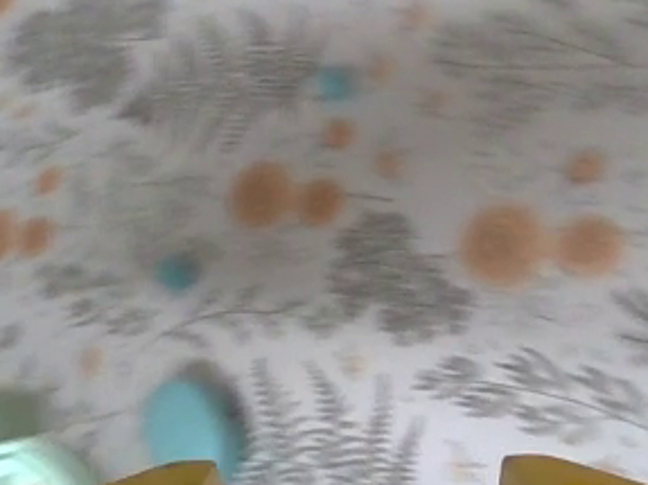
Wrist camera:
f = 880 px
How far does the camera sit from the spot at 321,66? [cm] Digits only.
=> 50.2
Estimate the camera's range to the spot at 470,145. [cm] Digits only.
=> 44.0
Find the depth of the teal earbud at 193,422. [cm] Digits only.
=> 44.8
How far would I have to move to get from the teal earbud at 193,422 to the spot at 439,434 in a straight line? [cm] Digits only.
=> 12.3
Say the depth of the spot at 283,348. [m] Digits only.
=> 0.464
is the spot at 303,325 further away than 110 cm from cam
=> Nope.
